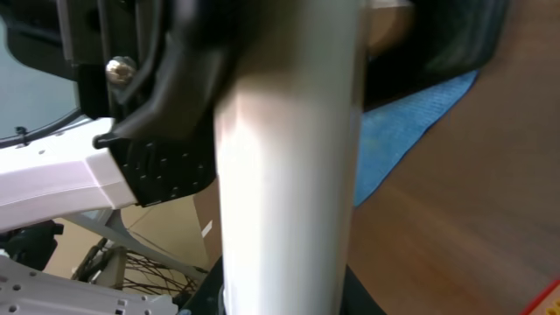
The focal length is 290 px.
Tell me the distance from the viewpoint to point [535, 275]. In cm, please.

It's 28.4 cm away.

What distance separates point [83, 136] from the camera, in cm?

Depth: 21.3 cm.

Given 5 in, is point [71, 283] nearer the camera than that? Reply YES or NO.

NO

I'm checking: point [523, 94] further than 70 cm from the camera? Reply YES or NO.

NO

